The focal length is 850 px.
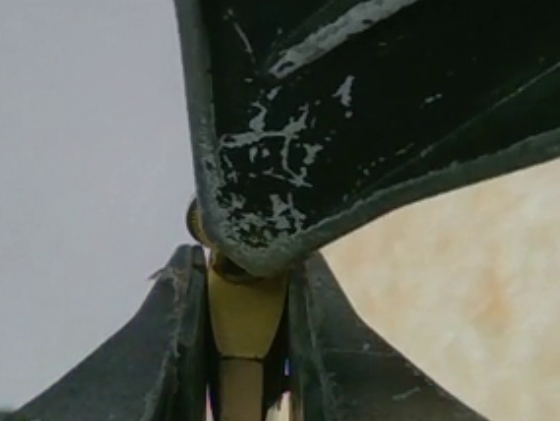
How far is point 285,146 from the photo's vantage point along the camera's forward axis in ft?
0.336

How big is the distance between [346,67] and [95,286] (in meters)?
0.631

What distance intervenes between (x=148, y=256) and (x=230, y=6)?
64.4 centimetres

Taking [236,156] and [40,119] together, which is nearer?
[236,156]

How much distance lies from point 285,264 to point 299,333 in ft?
0.046

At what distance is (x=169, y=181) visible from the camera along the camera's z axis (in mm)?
720

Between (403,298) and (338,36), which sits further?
(403,298)

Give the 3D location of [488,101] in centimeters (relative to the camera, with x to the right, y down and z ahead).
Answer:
(2.2, -1.2, 9.0)

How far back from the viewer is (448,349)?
549 mm

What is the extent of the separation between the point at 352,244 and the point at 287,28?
1.830ft

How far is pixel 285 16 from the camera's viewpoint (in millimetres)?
90

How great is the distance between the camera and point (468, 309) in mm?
548

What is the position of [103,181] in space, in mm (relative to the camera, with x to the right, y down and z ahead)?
(-143, -24, 682)

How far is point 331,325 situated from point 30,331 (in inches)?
23.94

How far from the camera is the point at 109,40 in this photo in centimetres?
65.7

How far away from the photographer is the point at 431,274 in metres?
0.581

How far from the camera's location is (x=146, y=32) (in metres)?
0.674

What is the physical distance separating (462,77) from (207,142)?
3.3cm

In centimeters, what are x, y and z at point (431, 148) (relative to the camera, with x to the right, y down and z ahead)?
(1.7, -0.7, 9.7)

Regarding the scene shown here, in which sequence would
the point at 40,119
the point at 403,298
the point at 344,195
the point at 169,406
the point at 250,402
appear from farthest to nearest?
1. the point at 40,119
2. the point at 403,298
3. the point at 250,402
4. the point at 344,195
5. the point at 169,406

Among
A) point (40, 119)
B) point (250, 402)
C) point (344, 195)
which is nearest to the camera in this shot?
point (344, 195)

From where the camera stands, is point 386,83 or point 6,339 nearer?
point 386,83

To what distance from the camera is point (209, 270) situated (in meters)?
0.127
